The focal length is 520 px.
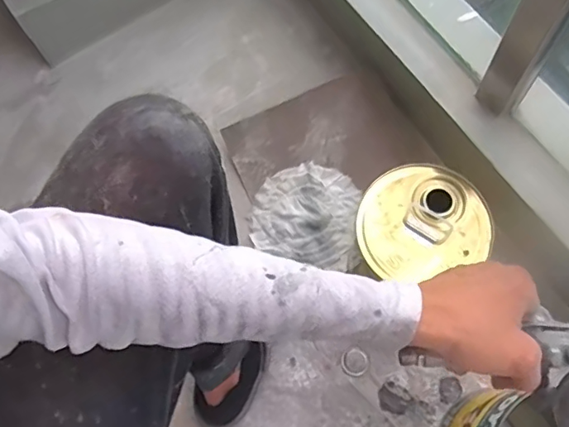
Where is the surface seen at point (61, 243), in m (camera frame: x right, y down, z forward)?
(-0.124, 0.017, 0.302)

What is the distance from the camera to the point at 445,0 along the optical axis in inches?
32.40

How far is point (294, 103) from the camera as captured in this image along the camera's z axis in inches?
34.30

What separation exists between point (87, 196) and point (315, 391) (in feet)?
1.635

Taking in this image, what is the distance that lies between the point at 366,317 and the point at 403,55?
1.902 feet

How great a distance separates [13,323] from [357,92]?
26.16 inches

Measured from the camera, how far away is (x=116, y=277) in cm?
30.6

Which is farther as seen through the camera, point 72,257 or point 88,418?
point 88,418

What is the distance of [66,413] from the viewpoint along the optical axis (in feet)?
1.219

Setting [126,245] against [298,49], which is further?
[298,49]

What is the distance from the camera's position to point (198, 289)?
0.315m

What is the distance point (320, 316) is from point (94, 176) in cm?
18.2

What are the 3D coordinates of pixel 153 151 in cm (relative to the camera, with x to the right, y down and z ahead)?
(-9.0, -4.3, 36.9)

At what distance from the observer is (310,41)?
935 mm

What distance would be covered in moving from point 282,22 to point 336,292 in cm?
74.2

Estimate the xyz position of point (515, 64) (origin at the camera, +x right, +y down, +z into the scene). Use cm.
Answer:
(29.5, -19.0, 65.2)

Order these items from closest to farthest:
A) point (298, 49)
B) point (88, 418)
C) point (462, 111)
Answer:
1. point (88, 418)
2. point (462, 111)
3. point (298, 49)

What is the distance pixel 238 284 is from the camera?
320mm

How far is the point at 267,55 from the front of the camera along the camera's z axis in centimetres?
94.5

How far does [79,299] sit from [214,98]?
2.212 feet

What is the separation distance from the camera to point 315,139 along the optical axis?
867mm

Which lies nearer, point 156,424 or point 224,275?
point 224,275

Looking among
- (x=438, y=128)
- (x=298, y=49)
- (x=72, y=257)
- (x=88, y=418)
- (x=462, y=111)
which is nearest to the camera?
(x=72, y=257)
